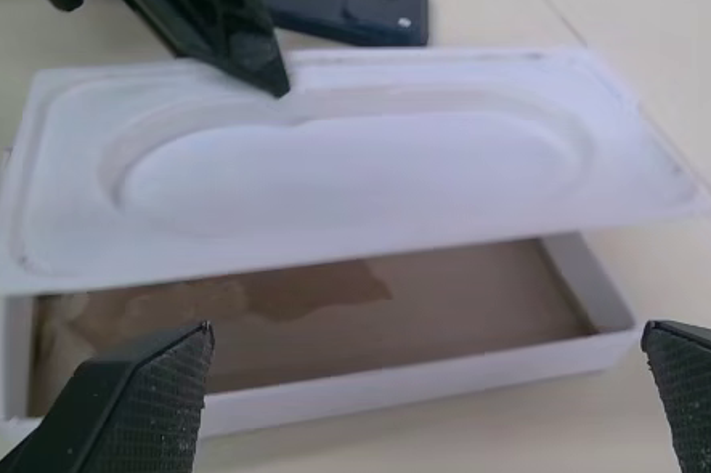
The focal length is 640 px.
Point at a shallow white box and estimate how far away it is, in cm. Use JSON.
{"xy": [498, 178], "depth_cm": 17.6}
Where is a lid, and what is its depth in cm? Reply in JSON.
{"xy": [151, 172], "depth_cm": 16.4}
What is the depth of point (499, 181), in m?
0.17
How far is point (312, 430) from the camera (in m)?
0.19
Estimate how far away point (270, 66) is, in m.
0.18
